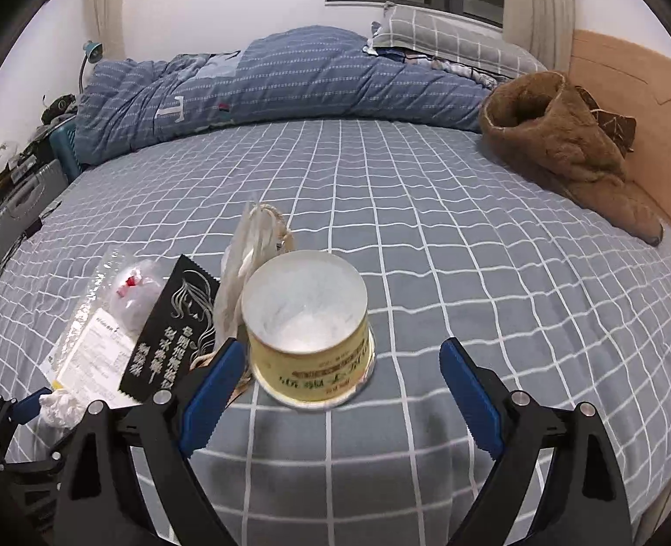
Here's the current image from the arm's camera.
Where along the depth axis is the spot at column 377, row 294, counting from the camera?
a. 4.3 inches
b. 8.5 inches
b. 8.5 inches

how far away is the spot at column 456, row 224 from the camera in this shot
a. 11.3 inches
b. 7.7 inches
a. 11.3 inches

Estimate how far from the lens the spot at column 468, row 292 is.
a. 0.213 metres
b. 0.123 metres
a. 0.213 metres

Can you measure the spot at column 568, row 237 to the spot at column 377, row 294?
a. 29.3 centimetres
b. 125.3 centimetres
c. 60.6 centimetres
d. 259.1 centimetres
a. 29.3 centimetres

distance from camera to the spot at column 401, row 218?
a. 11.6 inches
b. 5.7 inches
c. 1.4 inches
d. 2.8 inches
a. 11.6 inches

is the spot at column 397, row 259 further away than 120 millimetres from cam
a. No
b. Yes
b. Yes

